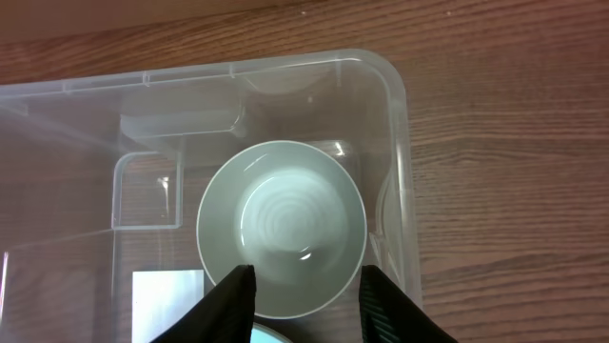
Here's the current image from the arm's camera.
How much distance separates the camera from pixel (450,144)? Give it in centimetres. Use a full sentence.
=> The range from the camera to pixel (450,144) is 27.6 centimetres.
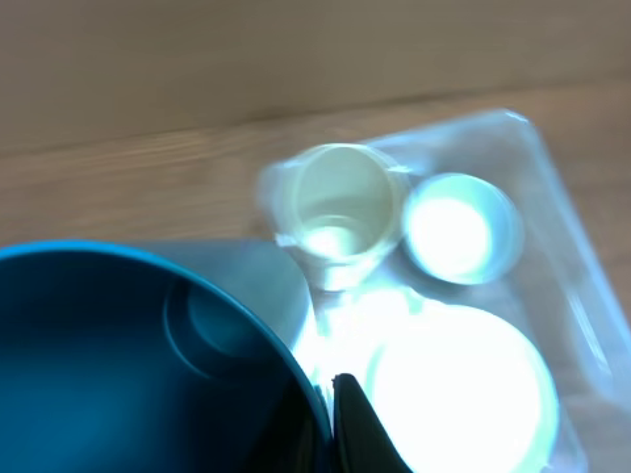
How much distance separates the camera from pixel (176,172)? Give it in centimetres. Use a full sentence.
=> The range from the camera to pixel (176,172) is 55.0 centimetres.
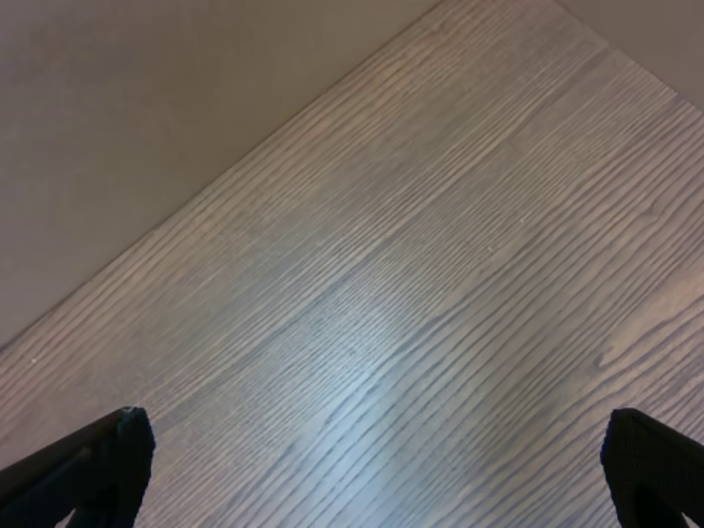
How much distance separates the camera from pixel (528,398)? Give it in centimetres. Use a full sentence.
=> The range from the camera to pixel (528,398) is 40.1 centimetres.
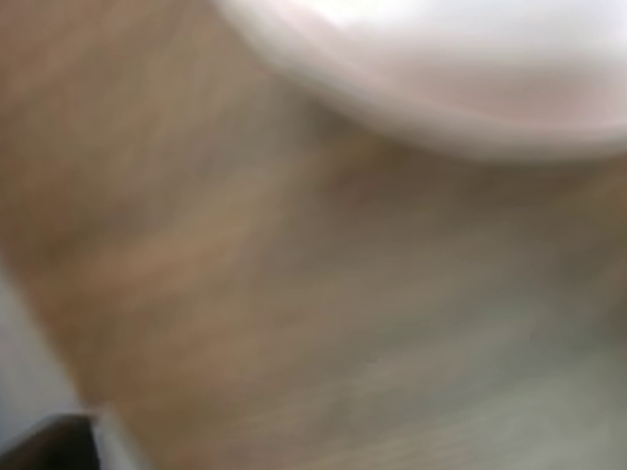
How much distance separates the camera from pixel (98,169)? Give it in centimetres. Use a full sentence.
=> The range from the camera to pixel (98,169) is 22.6 centimetres.
